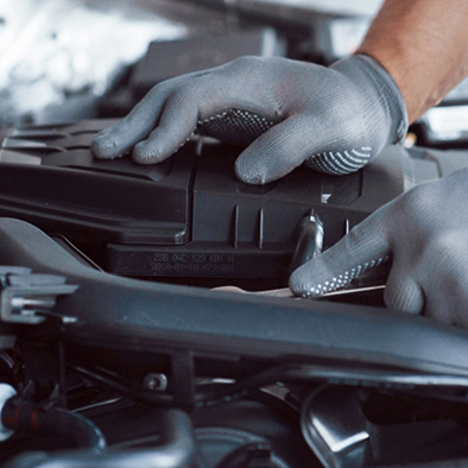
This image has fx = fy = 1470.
distance between the gray work glove near [269, 117] and the glove cuff near [386, 94]: 87 mm.
distance from camera to the glove cuff near [386, 94]: 973 mm.
